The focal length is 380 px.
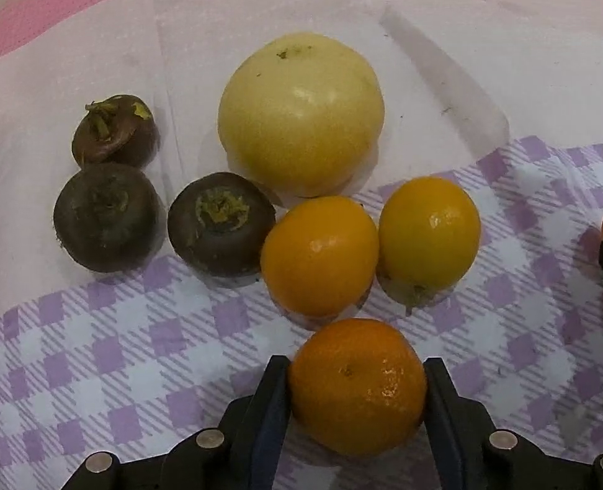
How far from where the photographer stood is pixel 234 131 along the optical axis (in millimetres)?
128

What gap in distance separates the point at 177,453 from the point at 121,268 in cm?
7.9

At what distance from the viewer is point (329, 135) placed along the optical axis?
0.395 ft

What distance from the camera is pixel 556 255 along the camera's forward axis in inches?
5.15

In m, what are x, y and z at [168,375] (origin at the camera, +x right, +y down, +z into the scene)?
(-0.048, 0.044, 0.122)

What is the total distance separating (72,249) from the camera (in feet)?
0.389

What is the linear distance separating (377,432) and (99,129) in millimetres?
154

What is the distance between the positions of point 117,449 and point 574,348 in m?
0.179

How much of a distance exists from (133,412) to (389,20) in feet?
0.757

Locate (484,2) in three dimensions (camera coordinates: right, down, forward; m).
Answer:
(0.130, -0.187, 0.222)

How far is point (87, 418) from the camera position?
0.115m

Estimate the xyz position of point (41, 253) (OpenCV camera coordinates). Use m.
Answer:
(-0.118, 0.002, 0.143)

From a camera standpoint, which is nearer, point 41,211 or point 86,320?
point 86,320

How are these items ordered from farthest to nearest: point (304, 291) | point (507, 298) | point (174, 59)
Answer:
point (174, 59) → point (507, 298) → point (304, 291)

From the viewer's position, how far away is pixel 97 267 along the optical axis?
12.5 cm

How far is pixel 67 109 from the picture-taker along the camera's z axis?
18.0 centimetres

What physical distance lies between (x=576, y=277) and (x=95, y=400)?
0.192 metres

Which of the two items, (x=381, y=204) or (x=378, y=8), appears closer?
(x=381, y=204)

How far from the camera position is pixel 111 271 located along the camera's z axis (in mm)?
129

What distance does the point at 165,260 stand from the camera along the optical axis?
140mm

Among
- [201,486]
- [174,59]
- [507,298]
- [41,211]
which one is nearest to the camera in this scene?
[201,486]

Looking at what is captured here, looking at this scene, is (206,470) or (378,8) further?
(378,8)

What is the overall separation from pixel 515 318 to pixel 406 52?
14.7 cm
